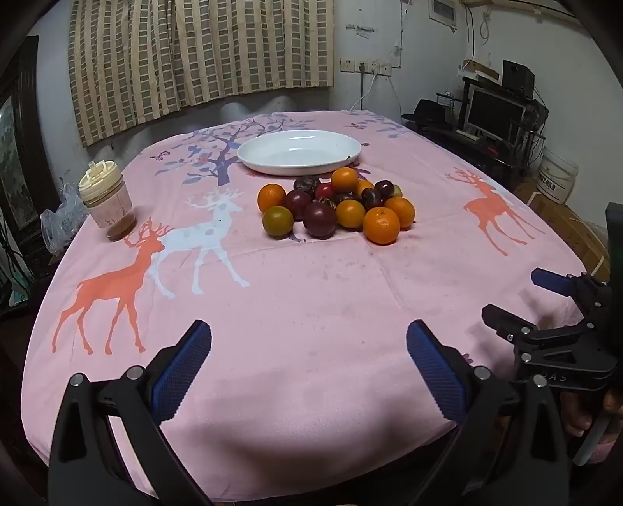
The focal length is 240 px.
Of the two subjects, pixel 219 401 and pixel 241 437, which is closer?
pixel 241 437

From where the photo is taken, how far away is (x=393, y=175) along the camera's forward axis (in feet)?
1.365

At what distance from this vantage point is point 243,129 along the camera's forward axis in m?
0.676

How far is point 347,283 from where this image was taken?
0.779 ft

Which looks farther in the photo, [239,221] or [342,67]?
[342,67]

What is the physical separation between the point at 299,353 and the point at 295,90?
1.347 metres

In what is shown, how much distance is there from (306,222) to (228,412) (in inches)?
8.58

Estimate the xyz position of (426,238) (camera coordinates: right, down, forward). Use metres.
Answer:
(0.154, -0.024, 0.284)

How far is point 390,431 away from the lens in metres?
0.127

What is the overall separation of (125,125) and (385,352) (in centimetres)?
144.2

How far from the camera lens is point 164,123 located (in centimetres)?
97.5

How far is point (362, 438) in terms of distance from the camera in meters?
0.126

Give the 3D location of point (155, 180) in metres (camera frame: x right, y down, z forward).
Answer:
(-0.352, -0.173, 0.450)

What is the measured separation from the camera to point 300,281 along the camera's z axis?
0.800 ft

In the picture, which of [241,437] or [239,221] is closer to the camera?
[241,437]

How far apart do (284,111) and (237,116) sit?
10.18 inches

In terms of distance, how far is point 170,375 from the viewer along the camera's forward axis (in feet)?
0.219

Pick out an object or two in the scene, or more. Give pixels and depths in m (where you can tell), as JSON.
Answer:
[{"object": "monitor", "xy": [495, 113]}, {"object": "white oval plate", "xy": [299, 151], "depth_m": 0.511}, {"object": "pink deer-print tablecloth", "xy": [312, 304], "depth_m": 0.223}, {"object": "lidded plastic cup", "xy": [107, 201], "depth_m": 0.264}]
